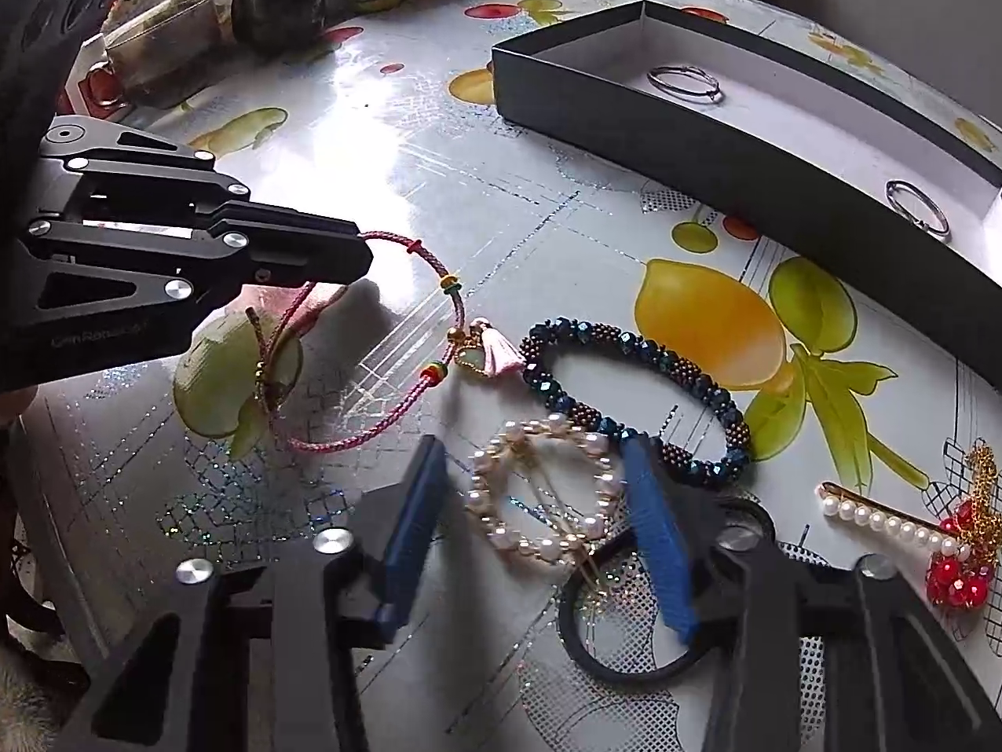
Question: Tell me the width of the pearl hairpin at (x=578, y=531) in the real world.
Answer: ~40 mm

